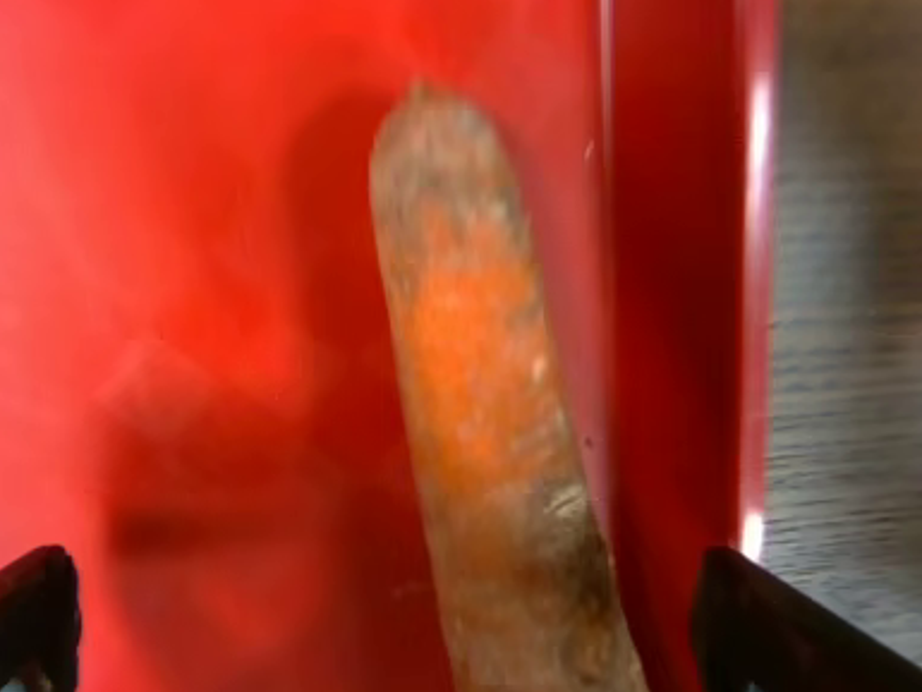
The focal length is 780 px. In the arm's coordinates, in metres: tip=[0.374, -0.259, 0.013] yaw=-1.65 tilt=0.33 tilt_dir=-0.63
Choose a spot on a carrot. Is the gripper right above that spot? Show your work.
Carrot: at (499, 477)
Spot straight below the gripper: (363, 524)
Gap right in the image ≈ 0.014 m
Gap up in the image ≈ 0.014 m
Image right, in the arm's axes = (cos(yaw), sin(yaw)) = (cos(-1.65), sin(-1.65)) = (-0.079, -0.997)
Image up, in the arm's axes = (-sin(yaw), cos(yaw)) = (0.997, -0.079)
Move = gap right × image right + gap up × image up = 0.014 × (-0.079, -0.997) + 0.014 × (0.997, -0.079) = (0.013, -0.015) m
New position = tip + move = (0.374, -0.259) + (0.013, -0.015) = (0.387, -0.274) m
Length of the move = √(0.013² + (-0.015)²) = 0.01985 m
Lined up (within 0.02 m)? 0.01985 < 0.02, so yes
